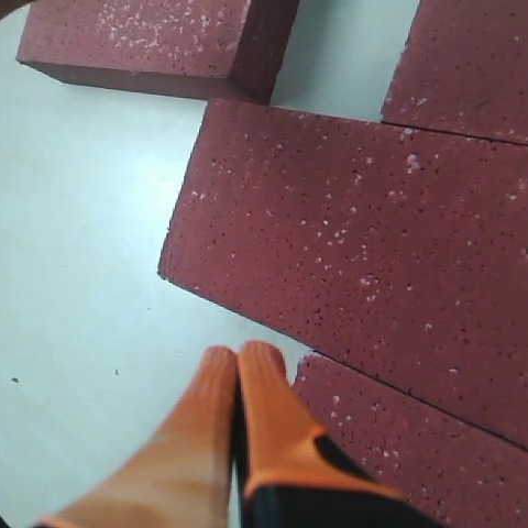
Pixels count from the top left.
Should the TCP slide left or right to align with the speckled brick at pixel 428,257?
For the speckled brick at pixel 428,257, it's right.
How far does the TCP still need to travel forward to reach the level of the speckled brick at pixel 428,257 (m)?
The speckled brick at pixel 428,257: 0.126 meters.
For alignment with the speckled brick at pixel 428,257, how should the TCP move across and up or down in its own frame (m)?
The gripper should go 0.086 meters to the right and 0.021 meters down.
